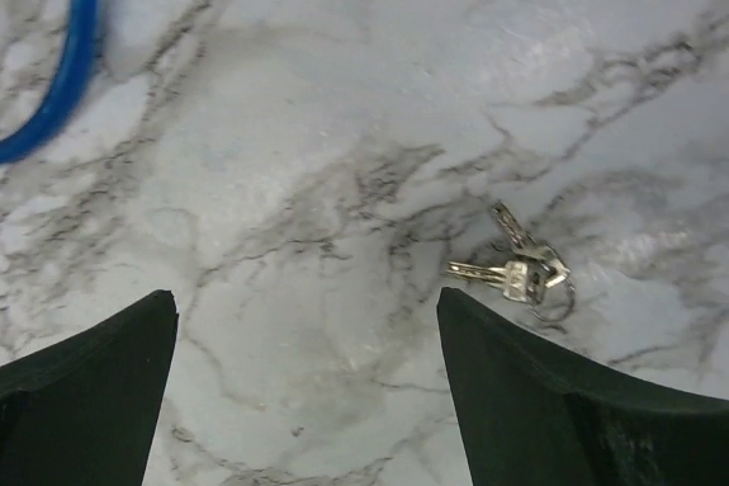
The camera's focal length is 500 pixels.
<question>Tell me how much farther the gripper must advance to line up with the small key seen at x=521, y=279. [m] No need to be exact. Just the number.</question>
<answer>0.04</answer>
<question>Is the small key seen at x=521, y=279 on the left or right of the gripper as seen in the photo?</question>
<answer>right</answer>
